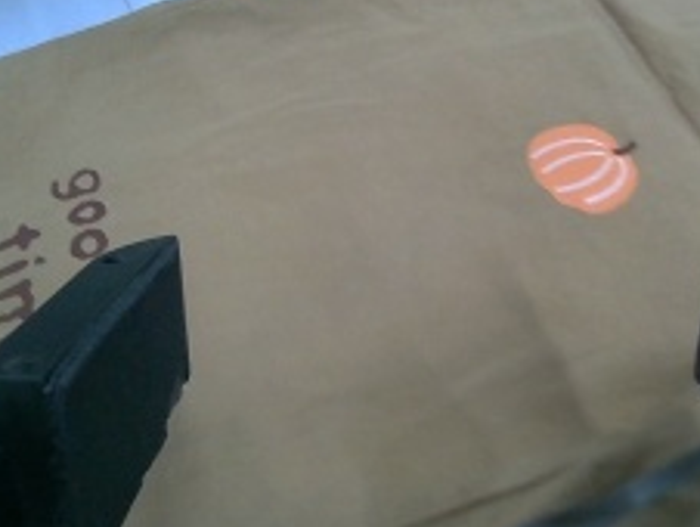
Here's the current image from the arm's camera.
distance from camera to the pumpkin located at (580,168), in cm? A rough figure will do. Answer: about 17 cm
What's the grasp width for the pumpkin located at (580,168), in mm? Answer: about 26 mm
